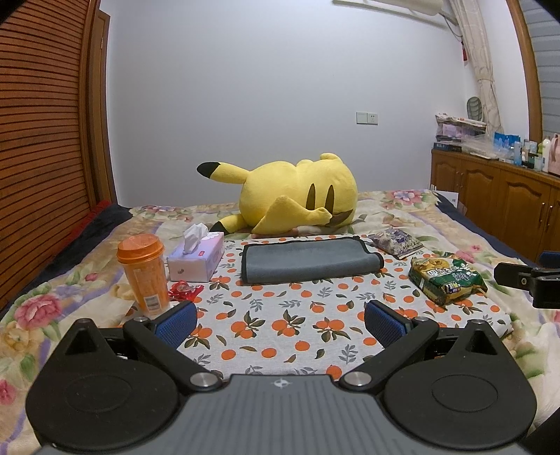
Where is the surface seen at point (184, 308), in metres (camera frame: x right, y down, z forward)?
(-0.051, 0.035, 0.127)

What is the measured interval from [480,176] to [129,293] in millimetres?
1870

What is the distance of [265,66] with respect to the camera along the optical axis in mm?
1538

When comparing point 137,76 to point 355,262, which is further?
point 137,76

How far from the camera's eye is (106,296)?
474 millimetres

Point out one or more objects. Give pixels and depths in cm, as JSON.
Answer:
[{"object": "tissue box", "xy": [198, 257], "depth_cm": 51.2}, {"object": "orange-print cloth", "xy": [280, 315], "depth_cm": 42.4}, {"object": "wooden cabinet", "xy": [497, 200], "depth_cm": 114.6}, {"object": "red wrapper", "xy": [184, 291], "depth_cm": 47.2}, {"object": "yellow plush", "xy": [291, 196], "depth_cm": 79.2}, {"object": "purple packet", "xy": [396, 242], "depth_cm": 62.4}]

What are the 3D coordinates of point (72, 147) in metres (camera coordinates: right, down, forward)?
(-0.765, -0.346, 0.673)

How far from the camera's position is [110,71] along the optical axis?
139.8cm

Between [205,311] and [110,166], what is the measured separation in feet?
6.117

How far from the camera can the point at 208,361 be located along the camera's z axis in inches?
12.74

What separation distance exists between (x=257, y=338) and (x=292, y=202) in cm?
44.3

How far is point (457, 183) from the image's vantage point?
154.4 centimetres

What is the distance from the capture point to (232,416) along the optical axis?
0.047 metres

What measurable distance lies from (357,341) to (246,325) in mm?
174

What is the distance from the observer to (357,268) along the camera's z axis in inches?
21.10

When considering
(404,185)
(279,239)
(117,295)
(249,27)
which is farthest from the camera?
(404,185)

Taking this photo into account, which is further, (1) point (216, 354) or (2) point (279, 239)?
(2) point (279, 239)

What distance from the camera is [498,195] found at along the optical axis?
113.2cm
